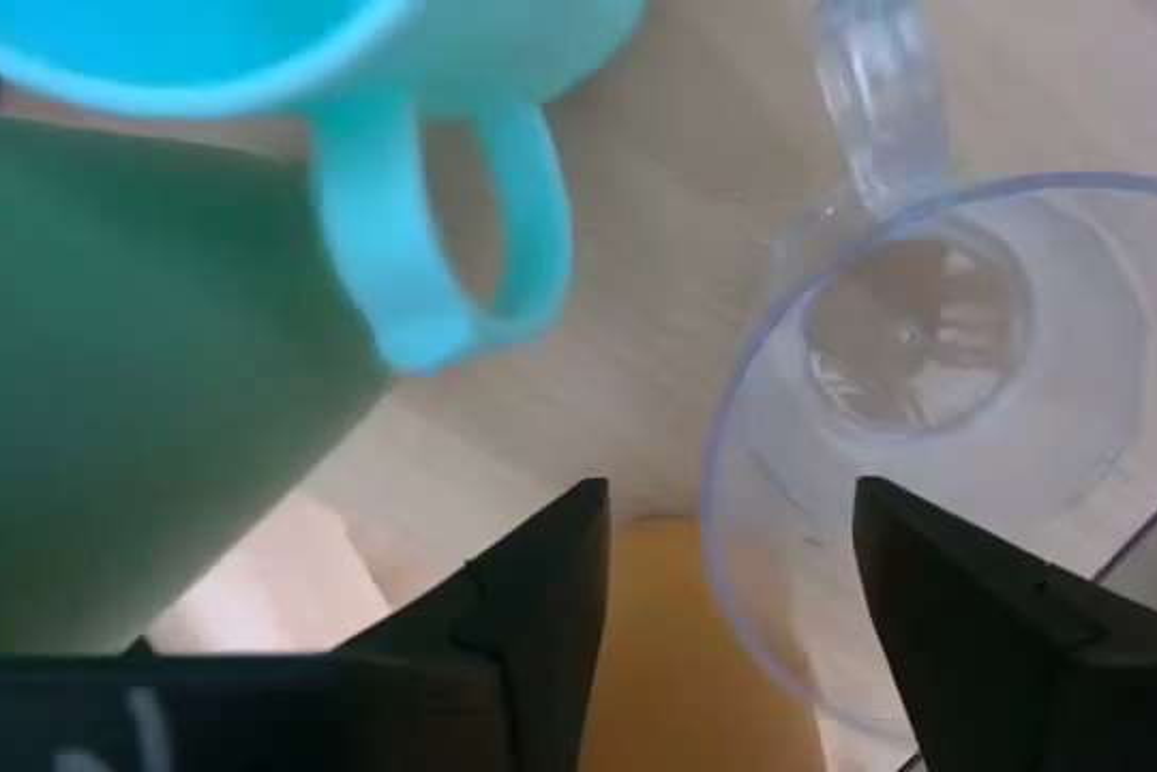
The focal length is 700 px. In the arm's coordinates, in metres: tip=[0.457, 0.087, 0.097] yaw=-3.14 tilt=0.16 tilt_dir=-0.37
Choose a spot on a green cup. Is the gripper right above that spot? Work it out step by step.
Green cup: pixel (183, 374)
Where the gripper would land: (752, 393)
Offset right in the picture ~ -0.069 m
Offset up in the picture ~ 0.027 m
Picture right, in the arm's axes = (cos(yaw), sin(yaw)) = (cos(-3.14), sin(-3.14)) = (-1.000, -0.002)
Picture up, in the arm's axes = (-sin(yaw), cos(yaw)) = (0.002, -1.000)
Move = offset right * picture right + offset up * picture up = -0.069 * (-1.000, -0.002) + 0.027 * (0.002, -1.000) = (0.069, -0.027) m
Goal = tip + move = (0.457, 0.087) + (0.069, -0.027) = (0.526, 0.060) m
Length of the move = sqrt(0.069**2 + (-0.027)**2) = 0.074 m
Lined up (within 0.02 m)? 0.074 >= 0.02, so no
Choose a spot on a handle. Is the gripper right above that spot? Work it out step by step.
Handle: pixel (436, 329)
Where the gripper would land: (752, 393)
Offset right in the picture ~ -0.042 m
Offset up in the picture ~ 0.030 m
Picture right, in the arm's axes = (cos(yaw), sin(yaw)) = (cos(-3.14), sin(-3.14)) = (-1.000, -0.002)
Picture up, in the arm's axes = (-sin(yaw), cos(yaw)) = (0.002, -1.000)
Move = offset right * picture right + offset up * picture up = -0.042 * (-1.000, -0.002) + 0.030 * (0.002, -1.000) = (0.042, -0.030) m
Goal = tip + move = (0.457, 0.087) + (0.042, -0.030) = (0.499, 0.057) m
Length of the move = sqrt(0.042**2 + (-0.030)**2) = 0.052 m
Lined up (within 0.02 m)? 0.052 >= 0.02, so no
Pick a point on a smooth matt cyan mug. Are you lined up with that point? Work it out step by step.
Smooth matt cyan mug: pixel (369, 65)
Where the gripper would land: (752, 393)
Offset right in the picture ~ -0.041 m
Offset up in the picture ~ 0.063 m
Picture right, in the arm's axes = (cos(yaw), sin(yaw)) = (cos(-3.14), sin(-3.14)) = (-1.000, -0.002)
Picture up, in the arm's axes = (-sin(yaw), cos(yaw)) = (0.002, -1.000)
Move = offset right * picture right + offset up * picture up = -0.041 * (-1.000, -0.002) + 0.063 * (0.002, -1.000) = (0.041, -0.063) m
Goal = tip + move = (0.457, 0.087) + (0.041, -0.063) = (0.498, 0.024) m
Length of the move = sqrt(0.041**2 + (-0.063)**2) = 0.075 m
Lined up (within 0.02 m)? 0.075 >= 0.02, so no
